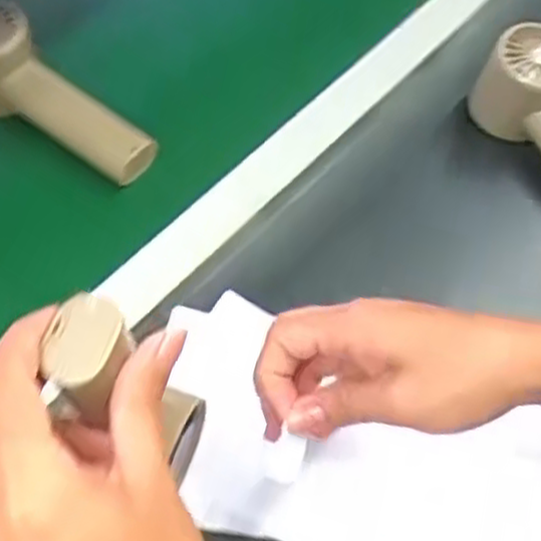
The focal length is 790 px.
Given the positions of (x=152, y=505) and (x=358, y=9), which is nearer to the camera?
(x=152, y=505)

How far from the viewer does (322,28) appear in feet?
3.790

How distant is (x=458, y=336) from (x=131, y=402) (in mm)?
143

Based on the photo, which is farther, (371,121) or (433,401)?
(371,121)

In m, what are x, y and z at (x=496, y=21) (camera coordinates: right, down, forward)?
(0.170, -0.187, 0.584)

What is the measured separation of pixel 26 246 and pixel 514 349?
666mm

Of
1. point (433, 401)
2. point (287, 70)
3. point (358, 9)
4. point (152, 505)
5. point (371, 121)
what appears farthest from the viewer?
point (287, 70)

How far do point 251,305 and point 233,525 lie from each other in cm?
11.9

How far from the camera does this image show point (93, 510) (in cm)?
25.2

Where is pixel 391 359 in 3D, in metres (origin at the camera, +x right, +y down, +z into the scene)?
(0.052, 0.038, 0.337)

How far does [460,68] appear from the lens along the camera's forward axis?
561 mm

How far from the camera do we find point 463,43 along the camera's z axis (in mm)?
563

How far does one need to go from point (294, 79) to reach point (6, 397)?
1.127m

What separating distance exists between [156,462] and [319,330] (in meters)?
0.103

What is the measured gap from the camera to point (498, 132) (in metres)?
0.532

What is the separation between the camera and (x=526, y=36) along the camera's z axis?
0.487m

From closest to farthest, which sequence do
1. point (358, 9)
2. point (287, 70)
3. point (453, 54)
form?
point (453, 54), point (358, 9), point (287, 70)

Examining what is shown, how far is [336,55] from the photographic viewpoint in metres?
1.259

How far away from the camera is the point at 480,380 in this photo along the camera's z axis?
0.331 meters

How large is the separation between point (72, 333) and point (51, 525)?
6.3 cm

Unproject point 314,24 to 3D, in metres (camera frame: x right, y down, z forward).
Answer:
(0.065, -0.362, 1.148)

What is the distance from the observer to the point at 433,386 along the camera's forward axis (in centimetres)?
33.0

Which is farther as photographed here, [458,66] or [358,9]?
[358,9]
